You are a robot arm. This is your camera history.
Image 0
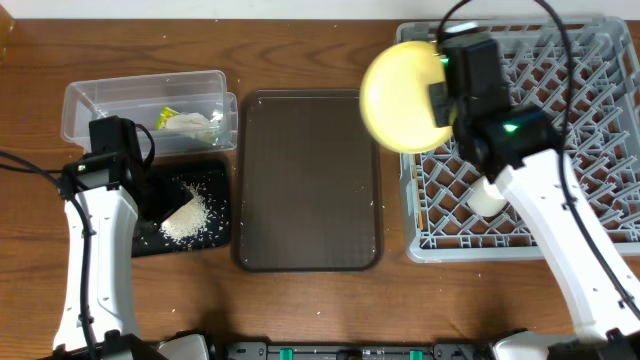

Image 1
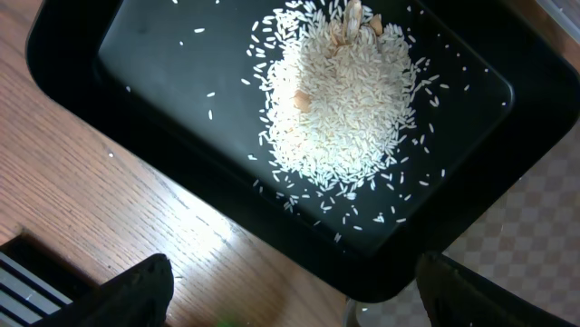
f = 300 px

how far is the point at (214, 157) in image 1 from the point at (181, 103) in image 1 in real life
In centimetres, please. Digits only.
4.4
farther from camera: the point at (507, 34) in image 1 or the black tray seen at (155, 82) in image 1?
black tray seen at (155, 82) in image 1
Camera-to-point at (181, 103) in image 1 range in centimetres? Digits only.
20.5
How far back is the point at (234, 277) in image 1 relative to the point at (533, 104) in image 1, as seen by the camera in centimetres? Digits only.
6.4
